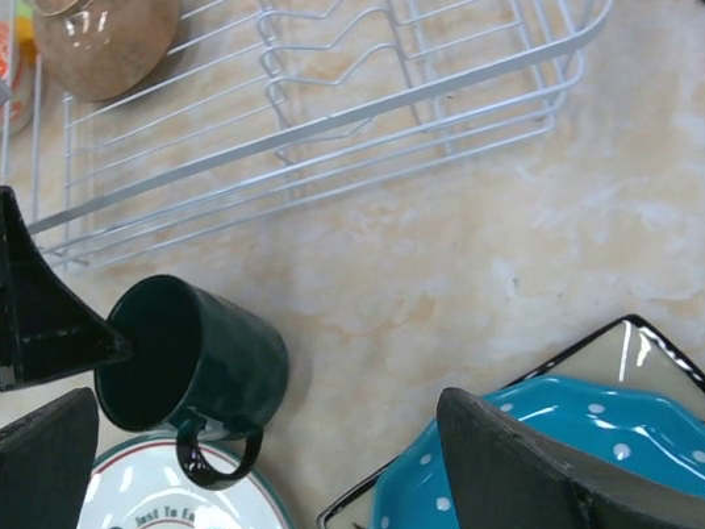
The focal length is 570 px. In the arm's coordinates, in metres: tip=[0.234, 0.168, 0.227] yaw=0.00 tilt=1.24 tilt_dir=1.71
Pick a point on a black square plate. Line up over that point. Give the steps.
Black square plate: at (647, 348)
Going straight down, the gripper lands at: (394, 462)
Error right in the picture ≈ 0.130 m
Error up in the picture ≈ 0.054 m
Picture right, in the arm's axes = (cos(yaw), sin(yaw)) = (cos(0.00), sin(0.00)) = (1.000, 0.000)
Picture up, in the arm's axes = (-sin(yaw), cos(yaw)) = (0.000, 1.000)
Move = error right × picture right + error up × picture up = 0.130 × (1.000, 0.000) + 0.054 × (0.000, 1.000) = (0.130, 0.054) m
Target = tip + move = (0.234, 0.168) + (0.130, 0.054) = (0.364, 0.222) m
Length of the move = √(0.130² + 0.054²) = 0.141 m
Lined up before moving (within 0.02 m)? 0.141 ≥ 0.02, so no
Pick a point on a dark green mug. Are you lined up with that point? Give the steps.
Dark green mug: at (216, 367)
Going straight down, the gripper lands at: (394, 462)
Error right in the picture ≈ -0.084 m
Error up in the picture ≈ 0.048 m
Picture right, in the arm's axes = (cos(yaw), sin(yaw)) = (cos(0.00), sin(0.00)) = (1.000, 0.000)
Picture up, in the arm's axes = (-sin(yaw), cos(yaw)) = (0.000, 1.000)
Move = error right × picture right + error up × picture up = -0.084 × (1.000, 0.000) + 0.048 × (0.000, 1.000) = (-0.084, 0.048) m
Target = tip + move = (0.234, 0.168) + (-0.084, 0.048) = (0.150, 0.216) m
Length of the move = √((-0.084)² + 0.048²) = 0.097 m
Lined up (within 0.02 m)? 0.097 ≥ 0.02, so no
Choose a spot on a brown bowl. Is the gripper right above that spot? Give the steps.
Brown bowl: at (105, 40)
Going straight down, the gripper lands at: (394, 462)
Error right in the picture ≈ -0.193 m
Error up in the picture ≈ 0.318 m
Picture right, in the arm's axes = (cos(yaw), sin(yaw)) = (cos(0.00), sin(0.00)) = (1.000, 0.000)
Picture up, in the arm's axes = (-sin(yaw), cos(yaw)) = (0.000, 1.000)
Move = error right × picture right + error up × picture up = -0.193 × (1.000, 0.000) + 0.318 × (0.000, 1.000) = (-0.193, 0.318) m
Target = tip + move = (0.234, 0.168) + (-0.193, 0.318) = (0.041, 0.486) m
Length of the move = √((-0.193)² + 0.318²) = 0.372 m
Lined up (within 0.02 m)? 0.372 ≥ 0.02, so no
